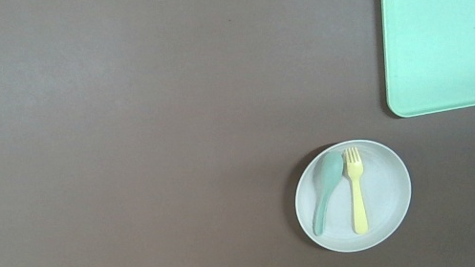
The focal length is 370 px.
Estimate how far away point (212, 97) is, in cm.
61.1
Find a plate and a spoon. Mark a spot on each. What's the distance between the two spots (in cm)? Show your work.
Plate: pixel (386, 180), depth ≈ 64.3 cm
Spoon: pixel (331, 172), depth ≈ 62.1 cm
Difference across the image ≈ 10.7 cm
Depth difference = 64.3 - 62.1 = 2.2 cm
Distance = √(difference across the image² + depth difference²) = √(10.7² + 2.2²) = 10.9 cm
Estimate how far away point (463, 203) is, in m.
0.658
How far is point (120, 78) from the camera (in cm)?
60.2
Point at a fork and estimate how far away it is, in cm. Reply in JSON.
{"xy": [355, 167], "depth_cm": 62.3}
